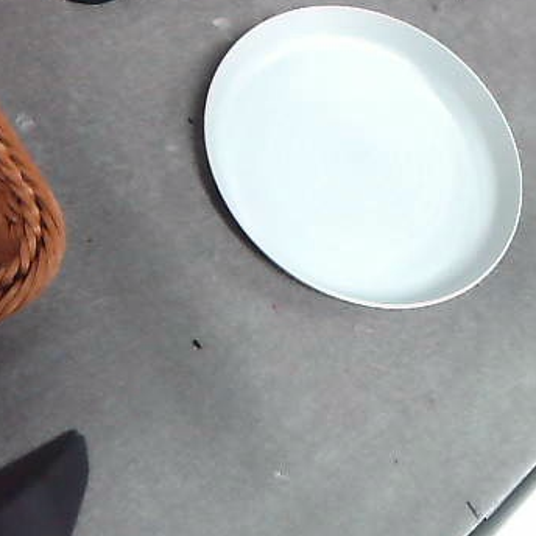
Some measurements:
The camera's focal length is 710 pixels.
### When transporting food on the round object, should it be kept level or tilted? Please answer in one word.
Level

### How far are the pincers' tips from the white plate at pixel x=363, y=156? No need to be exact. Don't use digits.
thirty centimetres

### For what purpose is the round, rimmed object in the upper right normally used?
It is normally used for holding or serving food.

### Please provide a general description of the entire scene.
A round, pale plate with a raised rim rests on a grey surface marked with small dark specks. Part of an orange-brown woven item is visible at the left edge. A dark, pointed shape enters from the lower left corner.

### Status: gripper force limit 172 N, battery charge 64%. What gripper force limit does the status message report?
172 N

